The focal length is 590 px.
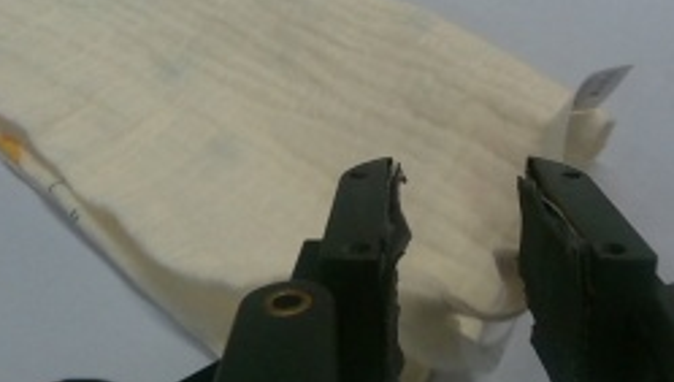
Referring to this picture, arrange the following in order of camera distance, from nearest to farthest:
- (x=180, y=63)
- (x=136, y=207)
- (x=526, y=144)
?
(x=526, y=144) → (x=136, y=207) → (x=180, y=63)

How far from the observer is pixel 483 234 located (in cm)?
16.6

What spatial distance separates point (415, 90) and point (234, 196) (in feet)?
0.229

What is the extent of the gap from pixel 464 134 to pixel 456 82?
0.019 metres

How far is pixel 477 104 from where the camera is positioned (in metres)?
0.183

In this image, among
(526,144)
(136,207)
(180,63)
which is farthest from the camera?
(180,63)

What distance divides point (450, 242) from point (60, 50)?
182 mm

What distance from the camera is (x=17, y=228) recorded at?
207 mm

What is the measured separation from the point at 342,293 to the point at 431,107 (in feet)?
0.415

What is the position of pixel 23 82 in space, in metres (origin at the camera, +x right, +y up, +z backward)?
(-0.120, 0.042, -0.242)

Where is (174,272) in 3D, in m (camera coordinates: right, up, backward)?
(-0.047, -0.024, -0.183)

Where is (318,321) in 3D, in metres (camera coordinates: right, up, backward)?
(-0.002, -0.015, -0.067)

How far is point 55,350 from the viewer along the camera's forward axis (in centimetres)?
18.1

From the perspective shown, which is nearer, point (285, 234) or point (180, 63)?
point (285, 234)

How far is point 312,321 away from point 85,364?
134mm

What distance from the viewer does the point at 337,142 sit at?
201 mm

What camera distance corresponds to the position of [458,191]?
0.574 feet

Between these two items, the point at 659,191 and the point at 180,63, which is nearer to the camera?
the point at 659,191

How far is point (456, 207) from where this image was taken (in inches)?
6.79

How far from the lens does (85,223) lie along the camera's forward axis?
20.2 cm

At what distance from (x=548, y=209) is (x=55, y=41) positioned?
231 mm

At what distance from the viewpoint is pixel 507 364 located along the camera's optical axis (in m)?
0.162

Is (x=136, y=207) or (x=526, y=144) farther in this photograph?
(x=136, y=207)
